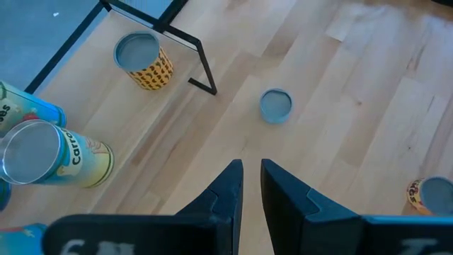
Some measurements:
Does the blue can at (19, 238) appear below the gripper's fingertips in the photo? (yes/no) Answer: Yes.
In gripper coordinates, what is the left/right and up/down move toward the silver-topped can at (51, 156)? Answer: It's 19.2 cm left and 5.0 cm down.
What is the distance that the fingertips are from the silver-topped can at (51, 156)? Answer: 22.8 cm in a straight line.
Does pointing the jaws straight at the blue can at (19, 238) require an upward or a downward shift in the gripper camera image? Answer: Should be down.
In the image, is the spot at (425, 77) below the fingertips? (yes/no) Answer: No.
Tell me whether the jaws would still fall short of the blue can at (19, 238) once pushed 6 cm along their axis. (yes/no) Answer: Yes
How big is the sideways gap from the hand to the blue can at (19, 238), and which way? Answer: 25.5 cm left, roughly.
